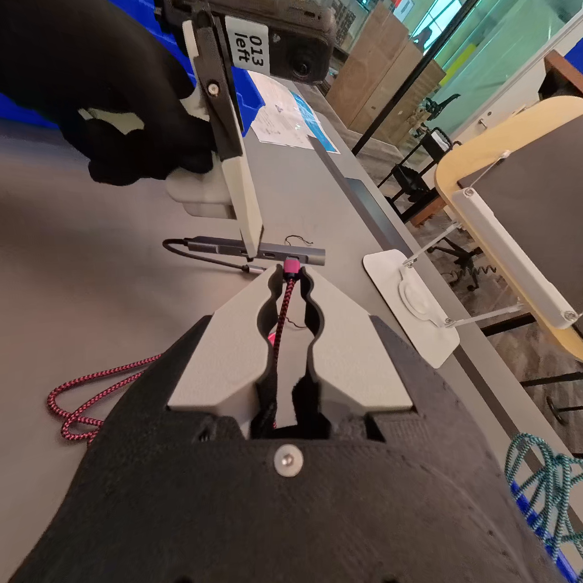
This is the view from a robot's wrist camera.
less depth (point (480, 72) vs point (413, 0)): Point (480, 72)
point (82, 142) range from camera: 16.7 centimetres
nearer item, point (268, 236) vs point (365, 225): Point (268, 236)
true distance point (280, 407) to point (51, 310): 20.6 centimetres
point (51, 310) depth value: 18.6 centimetres
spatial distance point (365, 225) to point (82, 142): 47.3 centimetres
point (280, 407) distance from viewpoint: 24.1 centimetres
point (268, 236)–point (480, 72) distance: 534.0 centimetres
